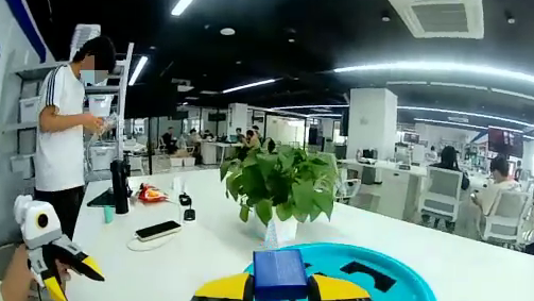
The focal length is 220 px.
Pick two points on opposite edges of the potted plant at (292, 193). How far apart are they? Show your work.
True size ≈ 33.3 cm
Edge pixels: (226, 193), (333, 193)
Apparent size = 333 - 226 = 107 px
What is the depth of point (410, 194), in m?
2.74
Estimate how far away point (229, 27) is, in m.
2.78
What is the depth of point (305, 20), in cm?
248.7
